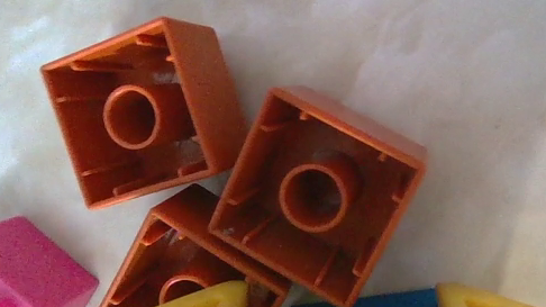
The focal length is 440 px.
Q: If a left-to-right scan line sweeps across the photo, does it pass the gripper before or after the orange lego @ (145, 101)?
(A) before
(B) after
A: B
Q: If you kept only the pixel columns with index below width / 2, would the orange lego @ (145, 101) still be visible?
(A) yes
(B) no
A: A
